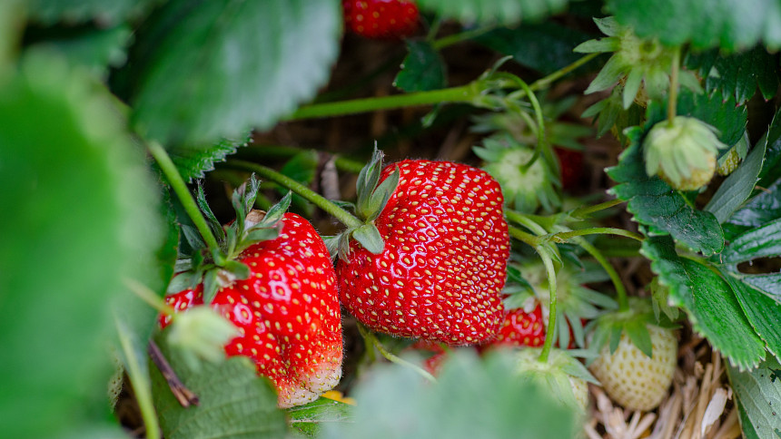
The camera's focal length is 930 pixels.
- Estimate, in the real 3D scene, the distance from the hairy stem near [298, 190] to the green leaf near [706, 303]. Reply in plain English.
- ~4.1 inches
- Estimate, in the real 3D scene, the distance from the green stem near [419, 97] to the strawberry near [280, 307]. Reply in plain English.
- ~3.4 inches
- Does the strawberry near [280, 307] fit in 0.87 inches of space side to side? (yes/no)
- No
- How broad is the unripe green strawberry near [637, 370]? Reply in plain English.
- Maybe 0.9 inches.
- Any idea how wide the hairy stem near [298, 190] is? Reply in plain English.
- 0.1 inches or so.
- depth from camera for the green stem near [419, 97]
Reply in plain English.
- Its depth is about 10.5 inches.
